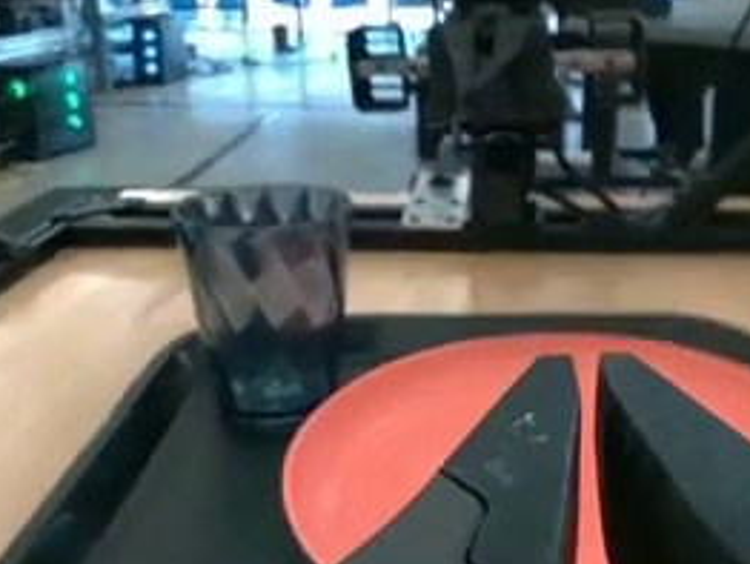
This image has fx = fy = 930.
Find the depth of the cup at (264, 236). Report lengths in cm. 45.8 cm
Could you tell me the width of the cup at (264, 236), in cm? 7.7 cm
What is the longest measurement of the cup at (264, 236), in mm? 133 mm
